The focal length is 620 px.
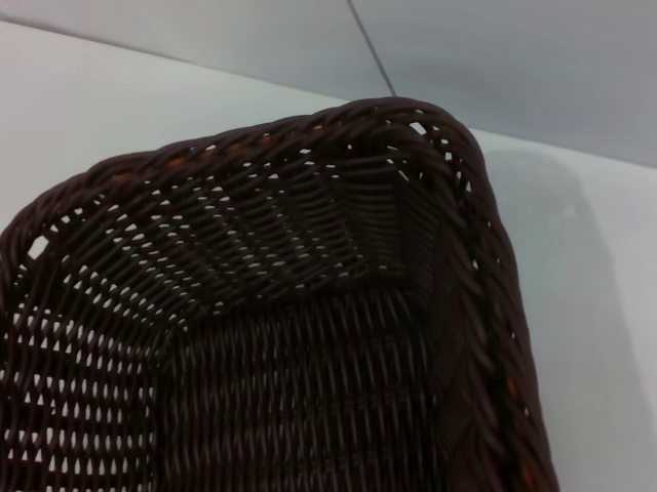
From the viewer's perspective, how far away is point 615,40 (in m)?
0.23

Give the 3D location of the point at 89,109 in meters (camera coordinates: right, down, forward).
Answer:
(-0.178, -0.101, 0.455)

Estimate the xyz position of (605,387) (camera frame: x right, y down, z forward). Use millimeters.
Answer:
(113, 59, 264)

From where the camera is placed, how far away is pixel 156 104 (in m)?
0.43

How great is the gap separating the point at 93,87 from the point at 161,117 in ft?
0.26

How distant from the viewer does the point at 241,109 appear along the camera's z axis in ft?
1.30

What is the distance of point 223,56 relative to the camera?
0.40m

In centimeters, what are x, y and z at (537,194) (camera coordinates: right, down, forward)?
(10.1, -2.7, 31.1)

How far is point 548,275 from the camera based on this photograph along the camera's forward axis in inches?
11.57

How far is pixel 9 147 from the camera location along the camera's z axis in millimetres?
474

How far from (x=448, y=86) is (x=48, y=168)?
0.29 m

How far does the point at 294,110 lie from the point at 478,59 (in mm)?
135

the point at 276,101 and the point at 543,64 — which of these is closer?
the point at 543,64

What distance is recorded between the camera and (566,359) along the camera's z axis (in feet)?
0.91

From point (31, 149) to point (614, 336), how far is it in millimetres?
409

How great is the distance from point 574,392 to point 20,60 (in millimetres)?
488

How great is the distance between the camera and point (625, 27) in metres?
0.22

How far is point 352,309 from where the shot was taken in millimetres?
305

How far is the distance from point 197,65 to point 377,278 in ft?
0.71

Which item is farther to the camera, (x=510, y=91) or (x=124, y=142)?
(x=124, y=142)

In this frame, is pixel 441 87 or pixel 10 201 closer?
pixel 441 87
